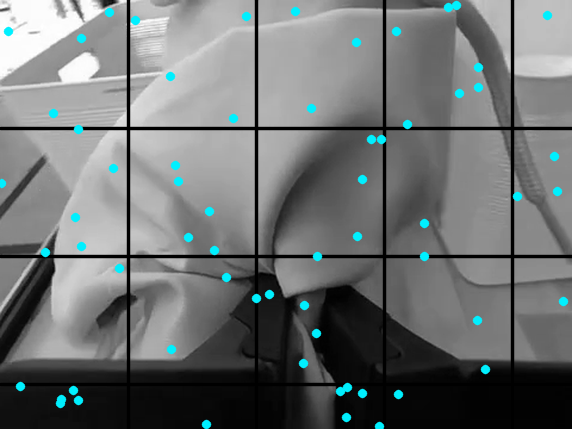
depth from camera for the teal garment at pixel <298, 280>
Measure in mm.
86 millimetres
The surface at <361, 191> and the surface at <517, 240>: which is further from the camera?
the surface at <517, 240>
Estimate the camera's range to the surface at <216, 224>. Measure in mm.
92 millimetres
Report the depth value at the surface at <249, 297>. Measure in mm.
83 millimetres
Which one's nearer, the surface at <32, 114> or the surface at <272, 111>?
the surface at <272, 111>
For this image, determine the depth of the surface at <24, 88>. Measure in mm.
316 millimetres
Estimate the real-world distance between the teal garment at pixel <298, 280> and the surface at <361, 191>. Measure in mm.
25 millimetres
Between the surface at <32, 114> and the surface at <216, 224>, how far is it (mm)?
336 millimetres
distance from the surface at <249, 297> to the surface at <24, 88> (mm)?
342 millimetres
